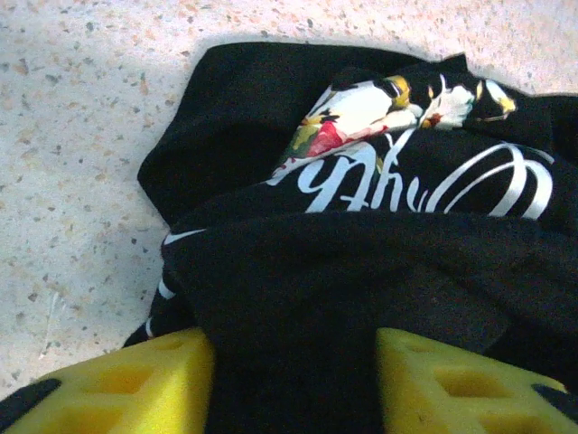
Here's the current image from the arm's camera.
the black cloth at (361, 272) observed depth - 8.4 cm
the spot at pixel (104, 197) depth from viewpoint - 13.0 cm
distance from camera to the spot at pixel (220, 15) - 15.6 cm
the spot at pixel (234, 126) camera depth - 13.1 cm
